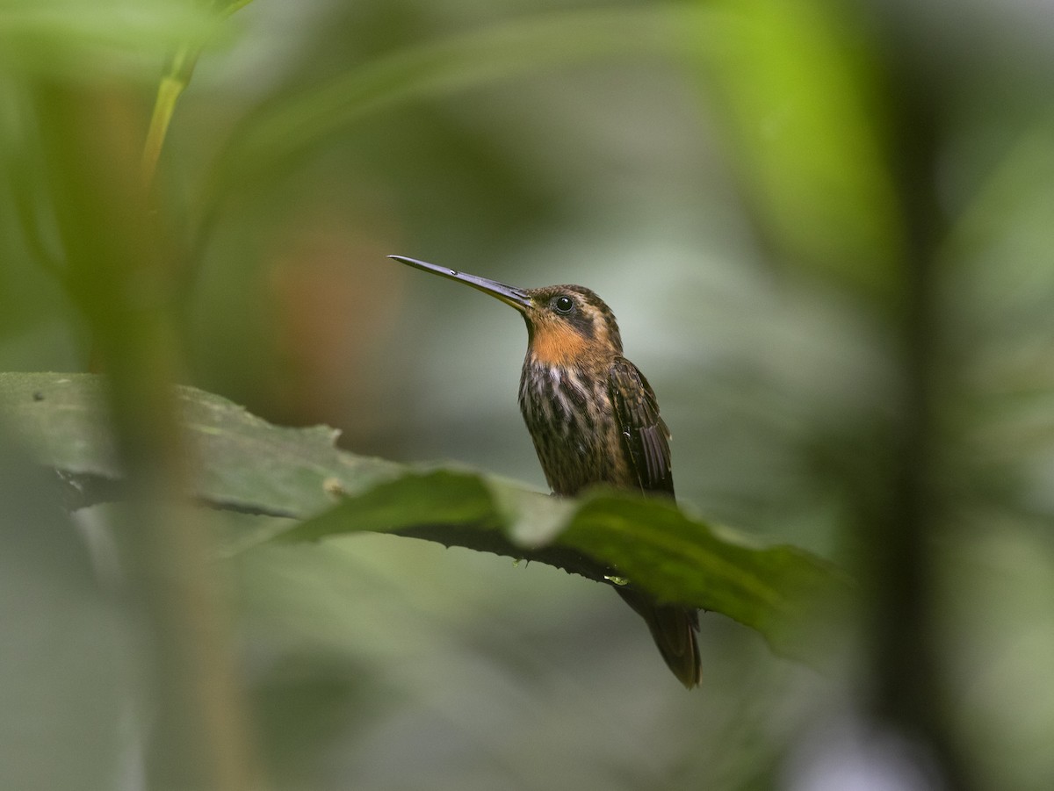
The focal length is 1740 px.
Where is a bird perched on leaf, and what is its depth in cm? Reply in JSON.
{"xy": [592, 423], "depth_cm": 32.9}
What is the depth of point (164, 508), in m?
0.159
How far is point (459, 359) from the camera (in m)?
0.316
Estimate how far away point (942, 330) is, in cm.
25.1
